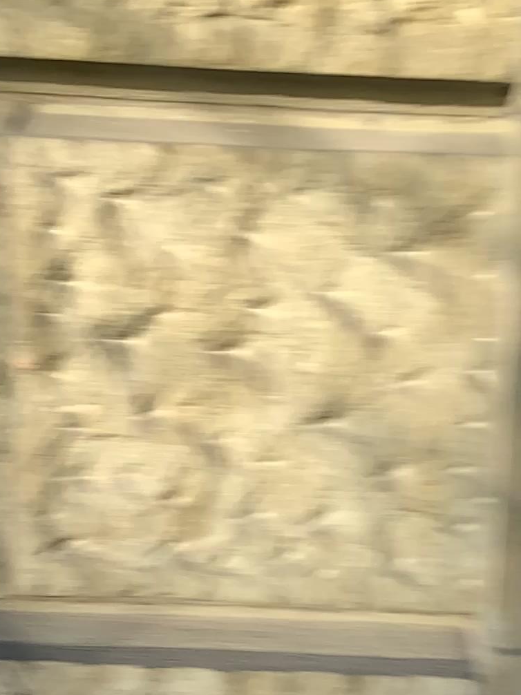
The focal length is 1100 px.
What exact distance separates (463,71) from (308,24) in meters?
0.15

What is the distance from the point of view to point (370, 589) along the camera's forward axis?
1.07 m

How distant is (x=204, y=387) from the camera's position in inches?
41.5

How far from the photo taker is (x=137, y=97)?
1.08m

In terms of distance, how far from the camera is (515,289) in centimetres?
101

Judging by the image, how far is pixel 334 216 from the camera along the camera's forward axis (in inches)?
40.4

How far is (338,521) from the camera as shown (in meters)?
1.06

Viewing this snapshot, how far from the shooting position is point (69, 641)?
1129mm

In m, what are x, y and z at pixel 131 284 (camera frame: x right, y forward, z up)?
(-0.12, 1.05, 0.06)

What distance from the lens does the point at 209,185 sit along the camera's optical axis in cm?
103

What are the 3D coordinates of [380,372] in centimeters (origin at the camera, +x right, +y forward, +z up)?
(11, 104, -2)

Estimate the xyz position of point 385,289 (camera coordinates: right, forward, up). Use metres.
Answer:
(0.12, 1.03, 0.05)

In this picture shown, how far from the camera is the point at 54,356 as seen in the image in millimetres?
1058
